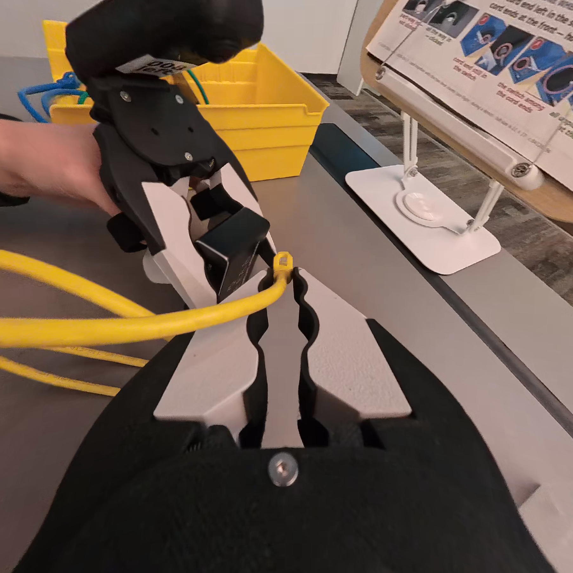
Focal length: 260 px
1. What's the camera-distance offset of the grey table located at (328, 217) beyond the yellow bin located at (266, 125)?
Approx. 5.4 cm.
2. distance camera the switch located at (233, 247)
Approx. 17.5 cm.
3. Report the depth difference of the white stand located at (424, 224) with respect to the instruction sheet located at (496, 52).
Approx. 14.3 cm.
